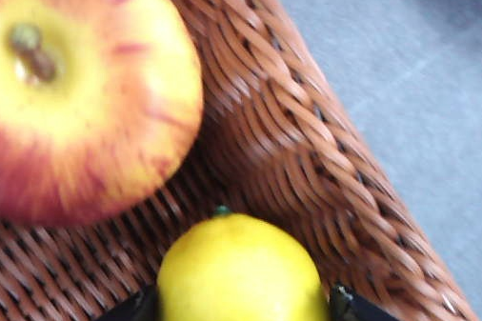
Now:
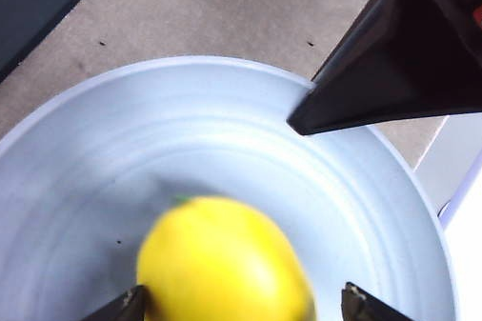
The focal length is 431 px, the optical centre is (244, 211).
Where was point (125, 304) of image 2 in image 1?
on the gripper
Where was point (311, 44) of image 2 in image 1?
out of view
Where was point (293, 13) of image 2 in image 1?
out of view
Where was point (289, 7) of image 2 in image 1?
out of view
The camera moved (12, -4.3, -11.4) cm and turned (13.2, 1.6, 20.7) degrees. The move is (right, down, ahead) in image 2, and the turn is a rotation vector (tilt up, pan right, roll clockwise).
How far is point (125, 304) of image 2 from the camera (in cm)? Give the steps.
Match in image 1: it moves with the camera, so can't triangulate
Depth ≈ 11.5 cm
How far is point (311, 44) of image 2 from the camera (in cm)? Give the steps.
Match in image 1: out of view, so can't triangulate
Depth ≈ 36.7 cm
